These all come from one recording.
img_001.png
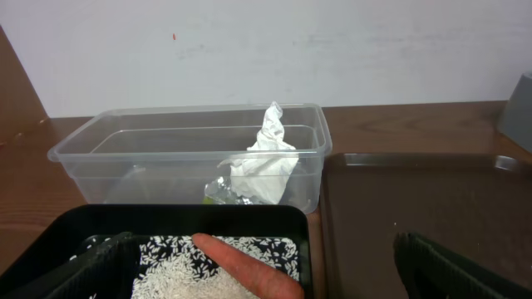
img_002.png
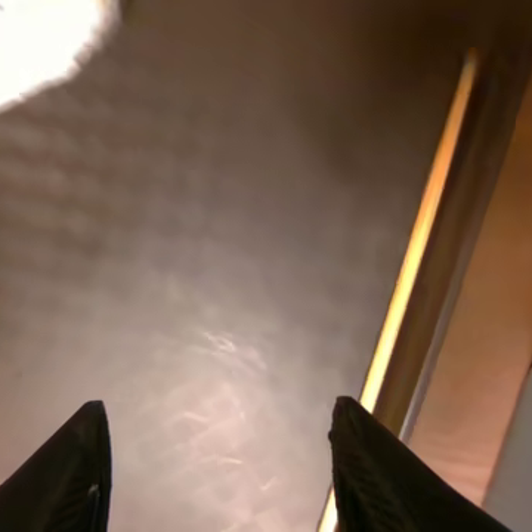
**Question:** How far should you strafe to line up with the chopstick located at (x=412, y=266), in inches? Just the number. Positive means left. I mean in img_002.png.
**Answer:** -3.1

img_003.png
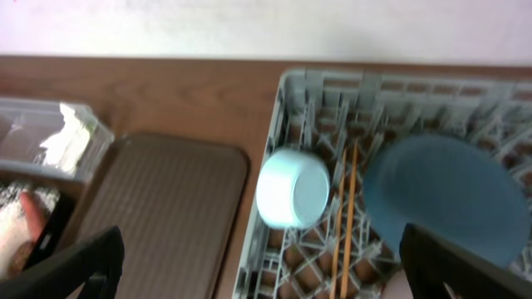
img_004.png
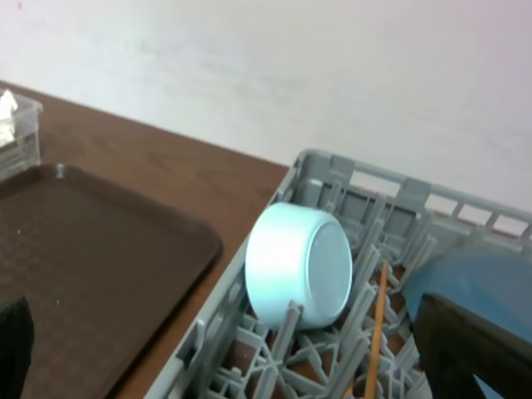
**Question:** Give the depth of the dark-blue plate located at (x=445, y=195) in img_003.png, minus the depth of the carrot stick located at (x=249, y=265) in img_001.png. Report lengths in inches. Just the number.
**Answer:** 3.4

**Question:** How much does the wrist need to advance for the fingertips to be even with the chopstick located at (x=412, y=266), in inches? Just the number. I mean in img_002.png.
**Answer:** 4.5

